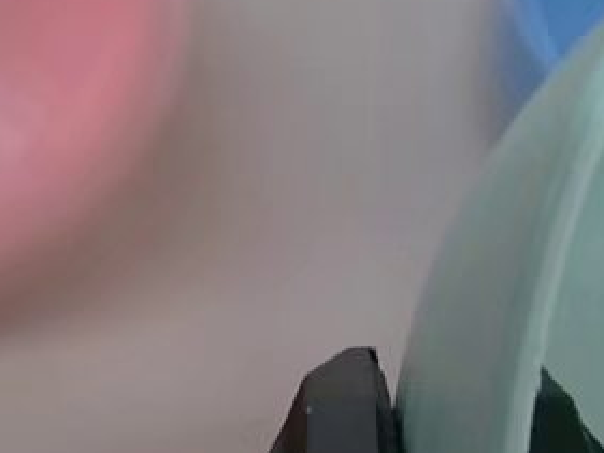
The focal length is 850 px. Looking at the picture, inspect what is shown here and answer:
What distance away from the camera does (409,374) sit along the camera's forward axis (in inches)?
3.14

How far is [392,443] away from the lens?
7.1cm

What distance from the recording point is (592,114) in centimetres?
5.9

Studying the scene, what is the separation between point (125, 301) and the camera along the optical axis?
0.659ft

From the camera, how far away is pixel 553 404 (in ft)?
0.235

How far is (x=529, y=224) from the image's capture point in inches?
2.35

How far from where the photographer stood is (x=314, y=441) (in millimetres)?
70

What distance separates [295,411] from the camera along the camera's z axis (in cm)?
7.5
